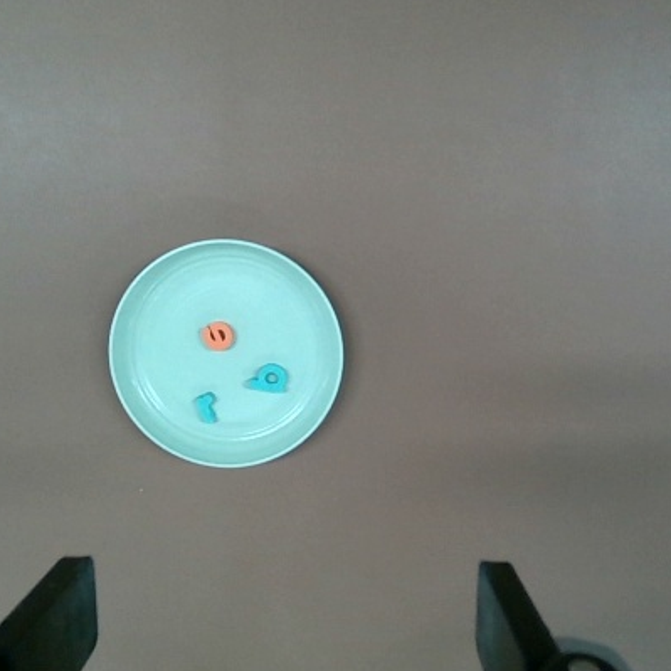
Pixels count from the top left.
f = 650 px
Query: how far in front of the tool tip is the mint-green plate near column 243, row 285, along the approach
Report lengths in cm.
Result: 41 cm
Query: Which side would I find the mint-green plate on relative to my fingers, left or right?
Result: left
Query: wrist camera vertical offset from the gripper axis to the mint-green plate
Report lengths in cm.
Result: 6 cm up
